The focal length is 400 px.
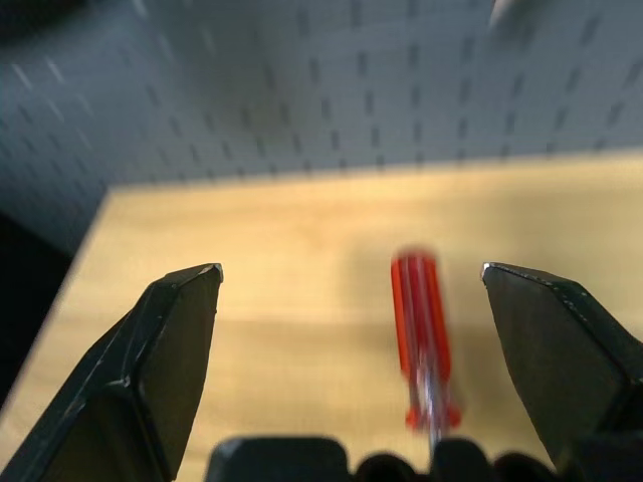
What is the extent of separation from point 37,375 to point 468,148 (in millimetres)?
309

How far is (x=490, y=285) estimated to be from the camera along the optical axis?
0.10 m

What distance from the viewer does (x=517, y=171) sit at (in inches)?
9.19

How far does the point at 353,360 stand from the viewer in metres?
0.20

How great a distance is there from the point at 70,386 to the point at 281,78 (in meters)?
0.20

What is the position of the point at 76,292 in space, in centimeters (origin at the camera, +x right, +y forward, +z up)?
(-17.6, 28.4, -3.4)

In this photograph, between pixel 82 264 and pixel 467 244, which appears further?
pixel 82 264

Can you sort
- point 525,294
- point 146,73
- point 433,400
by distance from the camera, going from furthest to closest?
1. point 146,73
2. point 433,400
3. point 525,294

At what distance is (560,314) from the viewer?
0.07 metres

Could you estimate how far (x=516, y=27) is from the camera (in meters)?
0.17

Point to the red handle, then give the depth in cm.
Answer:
(422, 332), 18.1 cm

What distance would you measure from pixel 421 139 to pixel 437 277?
0.302 ft

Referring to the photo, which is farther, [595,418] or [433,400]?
[433,400]

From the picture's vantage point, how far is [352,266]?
0.23 m

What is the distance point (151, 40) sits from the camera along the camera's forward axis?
0.21 metres

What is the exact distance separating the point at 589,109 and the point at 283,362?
208 millimetres

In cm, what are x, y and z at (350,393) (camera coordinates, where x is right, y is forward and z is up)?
(1.5, 19.4, -7.3)

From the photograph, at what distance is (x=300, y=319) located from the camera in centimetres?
22.2
